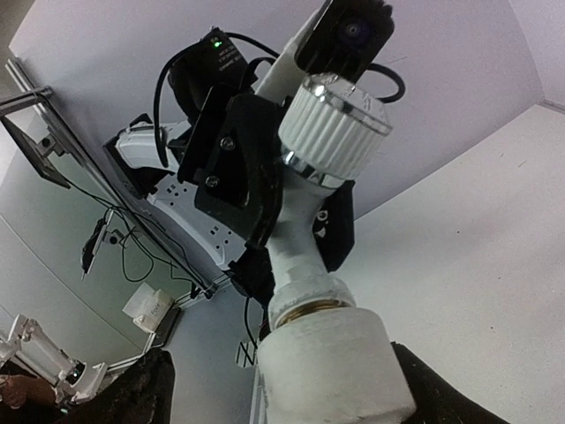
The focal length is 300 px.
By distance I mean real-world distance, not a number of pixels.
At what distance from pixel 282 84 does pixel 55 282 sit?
1.935m

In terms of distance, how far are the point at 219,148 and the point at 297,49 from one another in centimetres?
6.8

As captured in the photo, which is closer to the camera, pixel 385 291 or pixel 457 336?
pixel 457 336

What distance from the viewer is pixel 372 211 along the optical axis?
0.683 meters

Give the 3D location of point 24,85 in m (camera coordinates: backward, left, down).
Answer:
(-0.568, 0.671, -0.339)

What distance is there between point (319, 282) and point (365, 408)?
0.040 m

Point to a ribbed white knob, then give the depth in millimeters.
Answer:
(333, 124), 93 millimeters

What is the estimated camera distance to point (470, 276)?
38.3 centimetres

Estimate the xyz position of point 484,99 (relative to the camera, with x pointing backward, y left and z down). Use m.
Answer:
(-0.550, -0.474, -0.258)

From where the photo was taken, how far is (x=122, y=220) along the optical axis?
0.773m

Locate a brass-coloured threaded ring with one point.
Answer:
[305, 309]

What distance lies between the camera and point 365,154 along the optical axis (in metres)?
0.101

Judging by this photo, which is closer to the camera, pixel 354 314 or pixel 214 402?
pixel 354 314

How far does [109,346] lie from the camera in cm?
170.5

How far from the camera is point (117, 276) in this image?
1.396m

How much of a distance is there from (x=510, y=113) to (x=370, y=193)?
41.3cm

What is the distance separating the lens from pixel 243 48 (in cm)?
55.2

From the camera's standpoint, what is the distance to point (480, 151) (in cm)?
56.4

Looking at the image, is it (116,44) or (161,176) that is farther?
(116,44)
